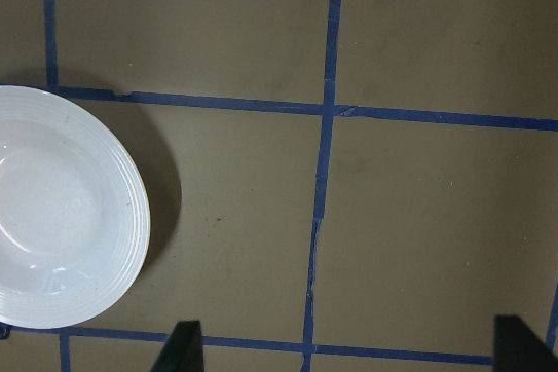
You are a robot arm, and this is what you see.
Measured from the fingertips, the plate at pixel (64, 210) is 38 cm away.
